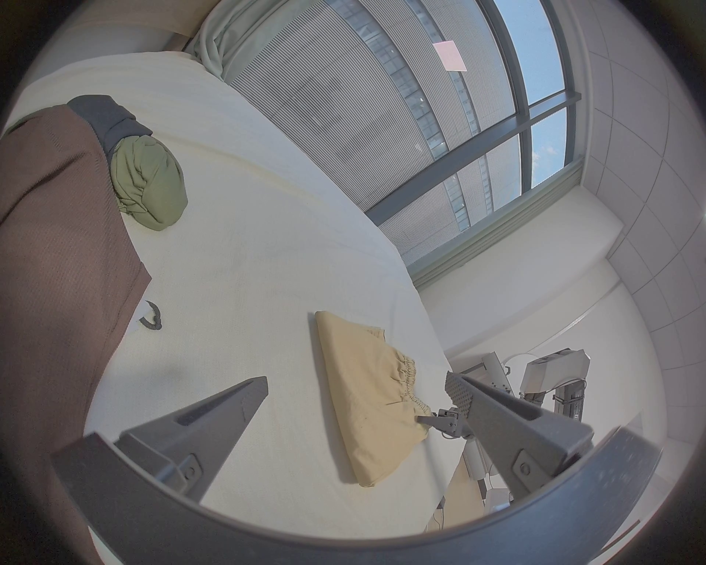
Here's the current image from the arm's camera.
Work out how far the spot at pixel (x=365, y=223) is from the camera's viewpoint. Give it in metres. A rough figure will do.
approx. 1.09 metres

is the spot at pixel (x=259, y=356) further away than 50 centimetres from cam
no

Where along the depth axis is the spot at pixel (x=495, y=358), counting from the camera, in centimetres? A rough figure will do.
approx. 177 centimetres

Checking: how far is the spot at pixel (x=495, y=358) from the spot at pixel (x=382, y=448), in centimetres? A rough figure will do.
approx. 232 centimetres

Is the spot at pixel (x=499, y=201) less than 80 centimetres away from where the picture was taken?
no

